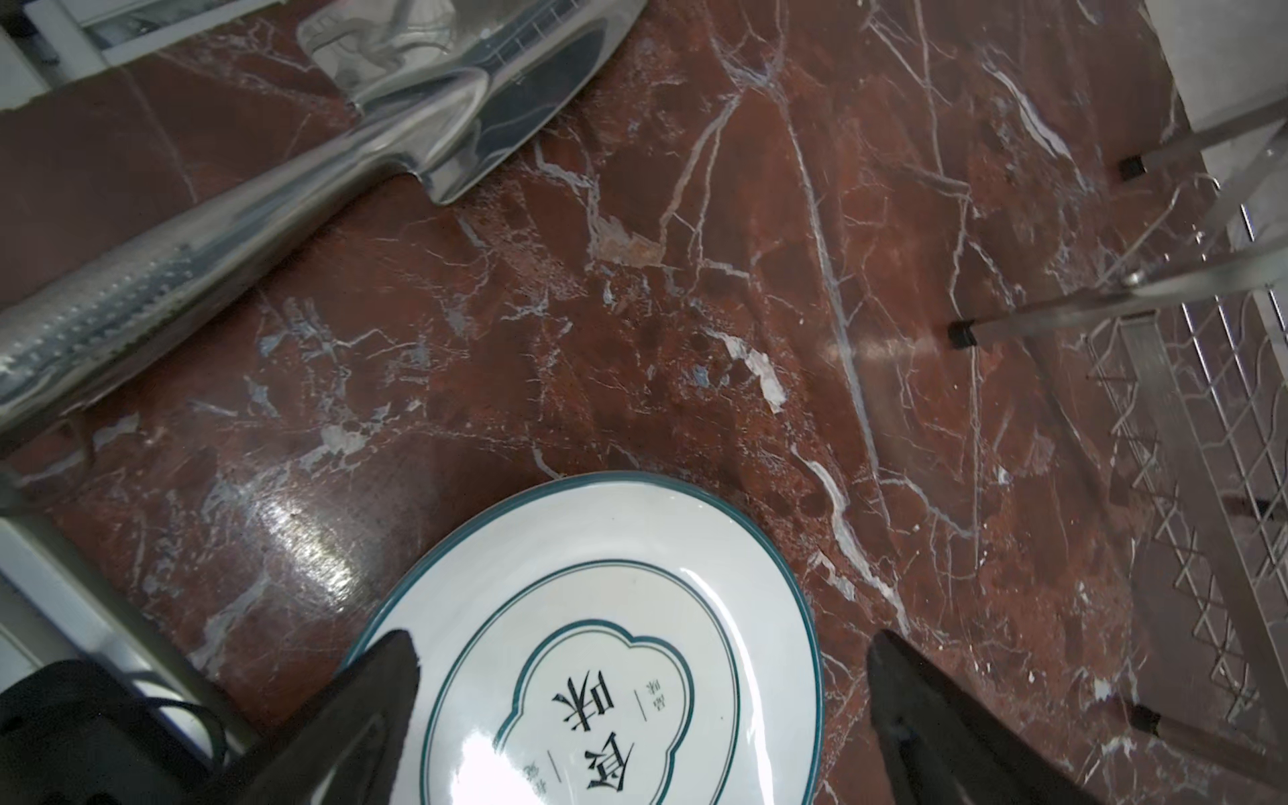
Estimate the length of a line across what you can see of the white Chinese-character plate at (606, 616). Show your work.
True span ≈ 18.1 cm
Edges: (359, 638), (815, 638)
Span in the image = 815 - 359 = 456 px
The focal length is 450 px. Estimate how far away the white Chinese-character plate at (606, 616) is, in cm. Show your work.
Depth = focal length · true span / span in the image = 450 · 18.1 / 456 = 17.9 cm
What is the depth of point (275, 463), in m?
0.156
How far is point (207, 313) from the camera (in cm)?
14.1
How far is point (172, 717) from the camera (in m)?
0.143
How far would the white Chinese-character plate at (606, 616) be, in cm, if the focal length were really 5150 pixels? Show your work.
Depth = focal length · true span / span in the image = 5150 · 18.1 / 456 = 204.4 cm
